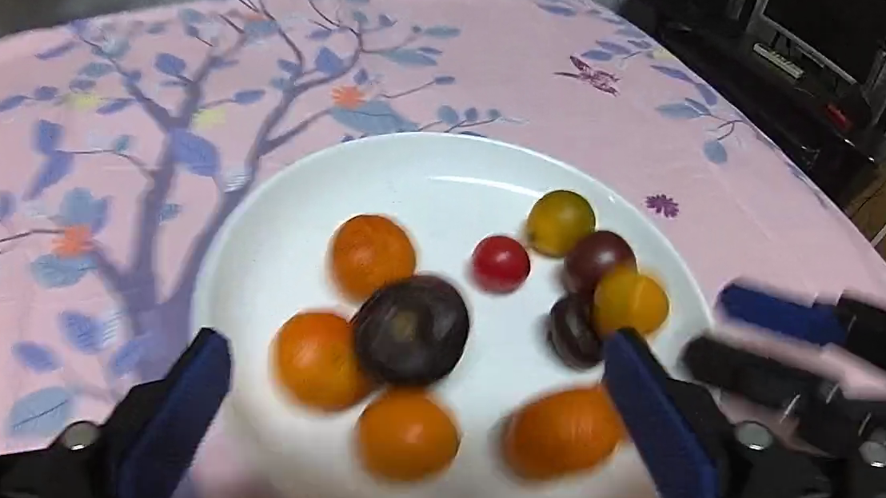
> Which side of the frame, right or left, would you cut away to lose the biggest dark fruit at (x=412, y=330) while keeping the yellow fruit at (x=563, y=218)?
Left
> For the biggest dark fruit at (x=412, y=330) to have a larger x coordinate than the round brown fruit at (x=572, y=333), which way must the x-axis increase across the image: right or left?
Left
